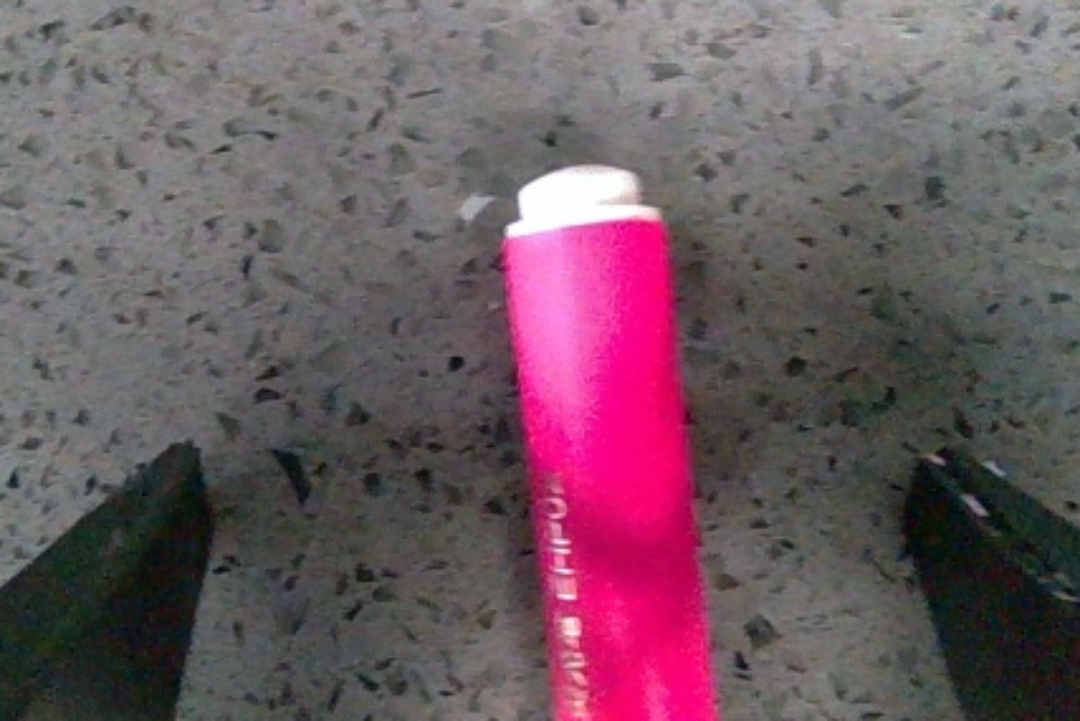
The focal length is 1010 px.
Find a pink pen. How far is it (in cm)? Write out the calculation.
Pixel: (585, 256)
Edge pixels: (535, 522), (691, 505)
Size in pixels = √((691 − 535)² + (522 − 505)²) = 157 px
Real size ≈ 1.3 cm
Depth = focal length × real size ÷ size in pixels = 1010 × 1.3 ÷ 157 = 8.4 cm
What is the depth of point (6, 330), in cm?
9.9
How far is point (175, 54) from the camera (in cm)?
10.0
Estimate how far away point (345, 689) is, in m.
0.098
